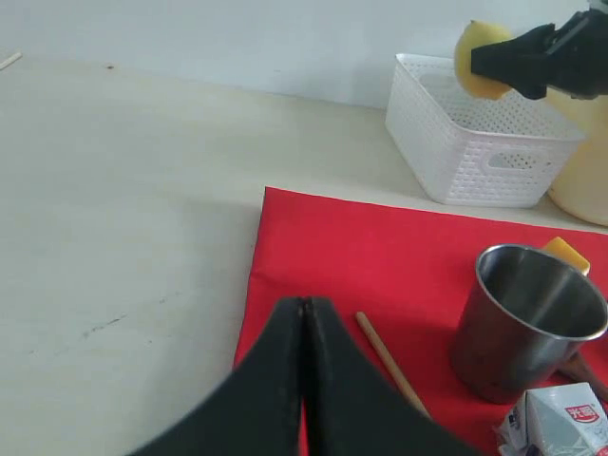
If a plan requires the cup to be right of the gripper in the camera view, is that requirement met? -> Yes.
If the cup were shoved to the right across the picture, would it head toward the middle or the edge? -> The edge.
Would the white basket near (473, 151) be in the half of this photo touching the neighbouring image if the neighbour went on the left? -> No.
